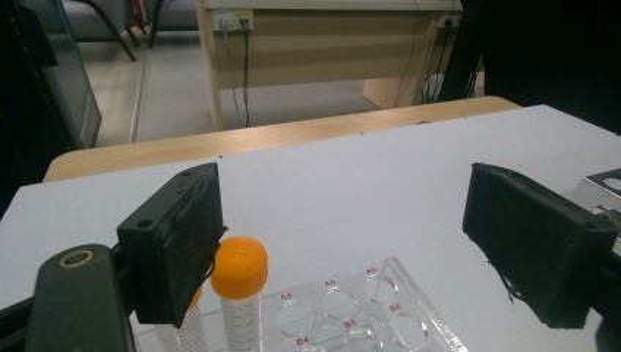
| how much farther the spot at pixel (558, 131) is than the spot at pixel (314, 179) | 14.4 centimeters. |
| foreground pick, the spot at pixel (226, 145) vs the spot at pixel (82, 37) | The spot at pixel (226, 145). |
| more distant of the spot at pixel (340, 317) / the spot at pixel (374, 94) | The spot at pixel (374, 94). |
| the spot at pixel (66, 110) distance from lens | 122.1 centimeters. |
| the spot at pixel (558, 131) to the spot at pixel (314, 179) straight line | 42.7 centimeters. |
